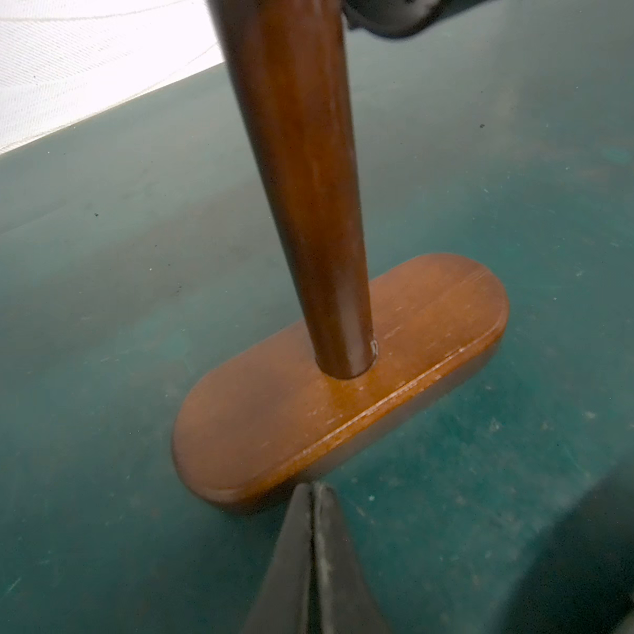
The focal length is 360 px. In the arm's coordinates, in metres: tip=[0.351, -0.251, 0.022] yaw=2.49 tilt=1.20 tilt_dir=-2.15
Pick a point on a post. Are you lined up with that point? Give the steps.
Post: pixel (283, 40)
Going straight down, the gripper lands at: (321, 519)
Offset right in the image ~ 0.012 m, after correcting for the viewing angle (in raw pixels, the point is left of the landing spot)
Offset up in the image ~ 0.033 m
Image right, in the arm's axes = (cos(yaw), sin(yaw)) = (cos(2.49), sin(2.49)) = (-0.795, 0.606)
Image up, in the arm's axes = (-sin(yaw), cos(yaw)) = (-0.606, -0.795)
Move = offset right * image right + offset up * image up = 0.012 * (-0.795, 0.606) + 0.033 * (-0.606, -0.795) = (-0.030, -0.019) m
Goal = tip + move = (0.351, -0.251) + (-0.030, -0.019) = (0.321, -0.270) m
Distance to move = sqrt((-0.030)**2 + (-0.019)**2) = 0.036 m
Lined up (within 0.02 m)? 0.036 >= 0.02, so no
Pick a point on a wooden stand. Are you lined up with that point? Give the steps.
Wooden stand: pixel (294, 406)
Going straight down, the gripper lands at: (321, 519)
Offset right in the image ~ -0.006 m
Offset up in the image ~ 0.027 m
Image right, in the arm's axes = (cos(yaw), sin(yaw)) = (cos(2.49), sin(2.49)) = (-0.795, 0.606)
Image up, in the arm's axes = (-sin(yaw), cos(yaw)) = (-0.606, -0.795)
Move = offset right * image right + offset up * image up = -0.006 * (-0.795, 0.606) + 0.027 * (-0.606, -0.795) = (-0.012, -0.025) m
Goal = tip + move = (0.351, -0.251) + (-0.012, -0.025) = (0.339, -0.276) m
Distance to move = sqrt((-0.012)**2 + (-0.025)**2) = 0.028 m
Lined up (within 0.02 m)? 0.028 >= 0.02, so no
